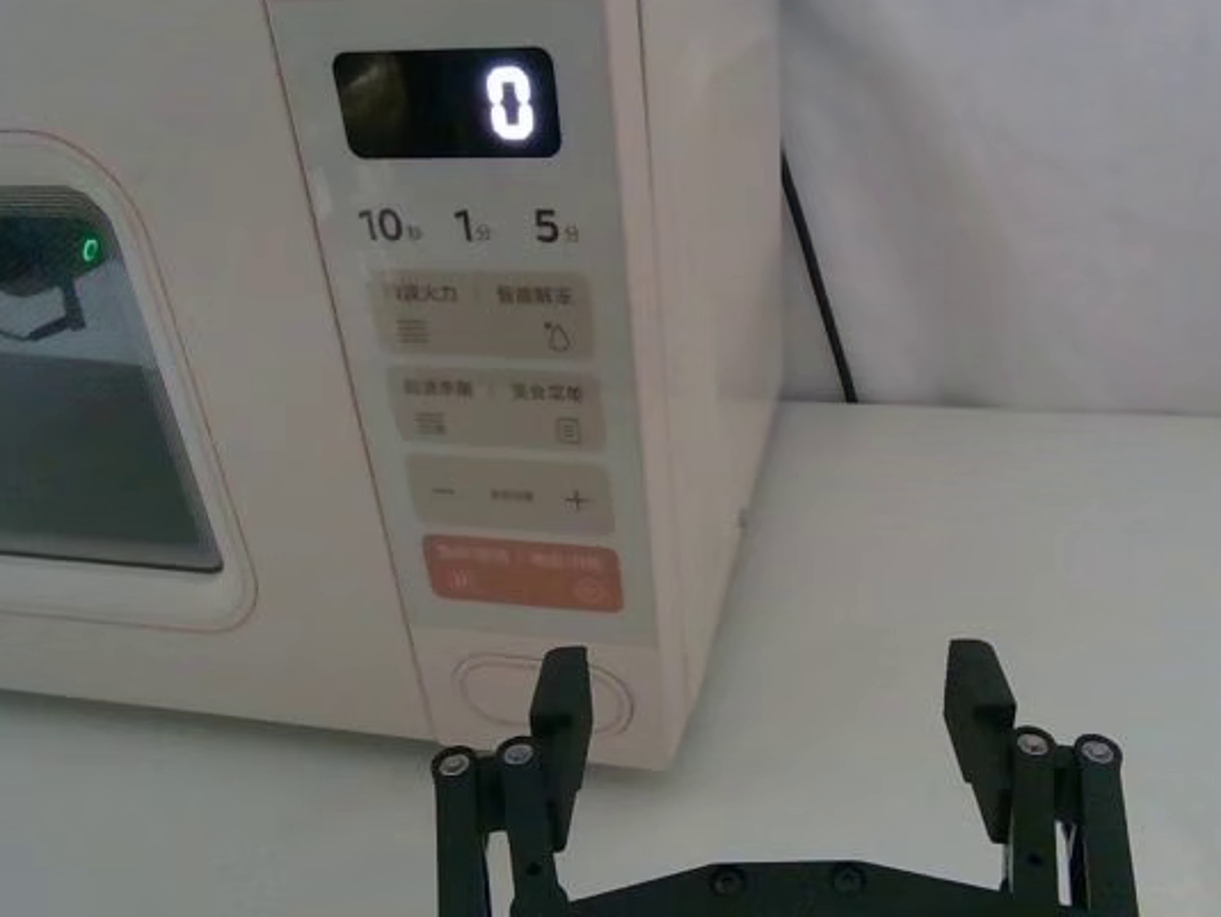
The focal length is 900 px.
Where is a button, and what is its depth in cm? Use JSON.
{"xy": [533, 495], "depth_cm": 24.4}
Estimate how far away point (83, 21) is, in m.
0.209
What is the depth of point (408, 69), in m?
0.200
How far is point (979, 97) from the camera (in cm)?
45.3
